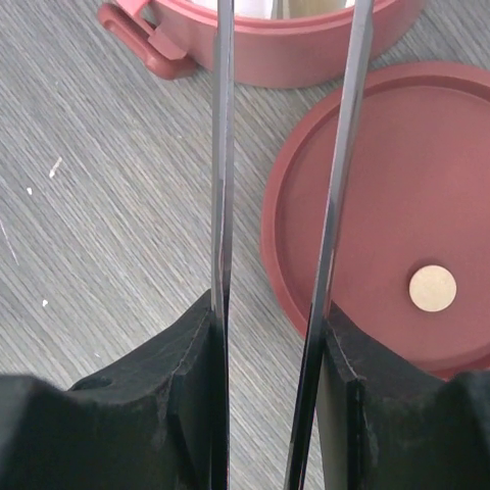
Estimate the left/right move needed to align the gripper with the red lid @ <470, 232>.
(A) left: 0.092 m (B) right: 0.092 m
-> B
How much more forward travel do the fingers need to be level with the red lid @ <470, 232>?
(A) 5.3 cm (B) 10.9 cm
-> A
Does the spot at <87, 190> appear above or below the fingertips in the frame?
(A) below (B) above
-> B
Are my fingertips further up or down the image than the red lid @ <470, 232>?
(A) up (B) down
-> B
